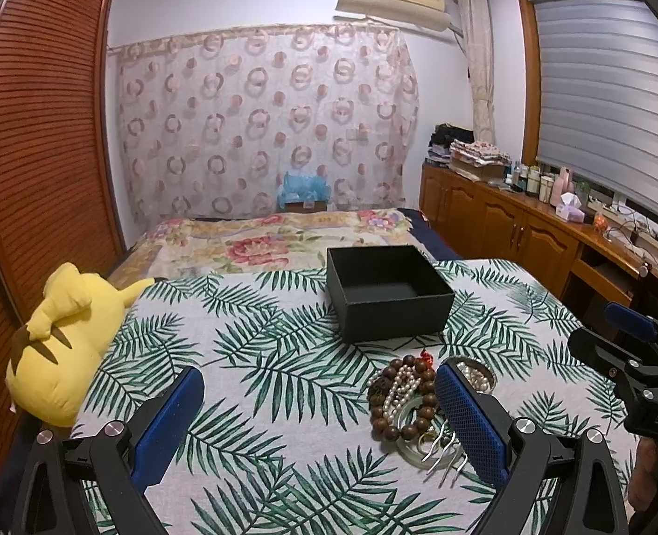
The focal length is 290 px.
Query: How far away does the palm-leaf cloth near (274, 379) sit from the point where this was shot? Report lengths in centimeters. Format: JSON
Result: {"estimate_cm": 26.2}
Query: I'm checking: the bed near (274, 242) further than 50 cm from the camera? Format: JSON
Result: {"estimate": true}
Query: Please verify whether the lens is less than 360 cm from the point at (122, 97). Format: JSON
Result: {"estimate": true}
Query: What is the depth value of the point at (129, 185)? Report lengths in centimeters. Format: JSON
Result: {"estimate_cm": 179.5}
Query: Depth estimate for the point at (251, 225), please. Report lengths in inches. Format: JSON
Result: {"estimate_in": 55.5}
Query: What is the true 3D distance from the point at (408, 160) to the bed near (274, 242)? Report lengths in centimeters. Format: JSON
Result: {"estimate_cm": 149.6}
